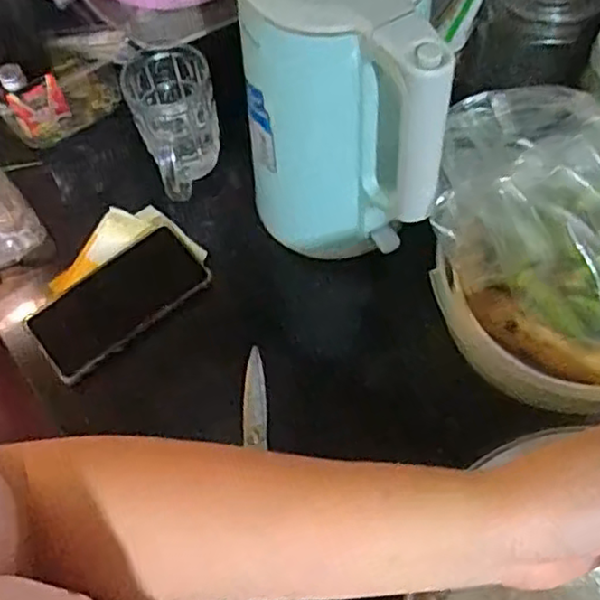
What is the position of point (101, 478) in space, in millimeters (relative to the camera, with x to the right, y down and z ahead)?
(-92, 83, 308)

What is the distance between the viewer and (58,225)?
705 mm

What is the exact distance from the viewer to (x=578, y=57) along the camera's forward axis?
0.576 meters

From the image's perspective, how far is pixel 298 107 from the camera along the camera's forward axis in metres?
0.494

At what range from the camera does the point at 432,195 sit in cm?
48.3

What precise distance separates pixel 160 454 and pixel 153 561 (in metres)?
0.049

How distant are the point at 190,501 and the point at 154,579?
3.9 centimetres

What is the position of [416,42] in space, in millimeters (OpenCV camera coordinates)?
(69, -153, 401)

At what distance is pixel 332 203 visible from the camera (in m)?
0.567

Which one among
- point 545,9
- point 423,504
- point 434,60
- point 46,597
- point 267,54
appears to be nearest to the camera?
point 46,597

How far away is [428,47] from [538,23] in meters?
0.216

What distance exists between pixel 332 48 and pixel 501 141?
0.147 m

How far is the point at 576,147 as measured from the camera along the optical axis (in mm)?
484

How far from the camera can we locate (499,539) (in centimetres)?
28.1

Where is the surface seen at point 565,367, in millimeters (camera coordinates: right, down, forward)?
(201, 51, 511)

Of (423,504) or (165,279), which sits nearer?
(423,504)

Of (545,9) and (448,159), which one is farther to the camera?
(545,9)

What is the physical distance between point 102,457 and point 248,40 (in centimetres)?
29.2

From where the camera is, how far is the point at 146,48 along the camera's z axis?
628 mm

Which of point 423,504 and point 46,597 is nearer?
point 46,597

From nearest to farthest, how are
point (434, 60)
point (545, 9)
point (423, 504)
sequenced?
point (423, 504), point (434, 60), point (545, 9)

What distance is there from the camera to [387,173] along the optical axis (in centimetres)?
50.7

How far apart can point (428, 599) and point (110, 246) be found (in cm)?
41.4
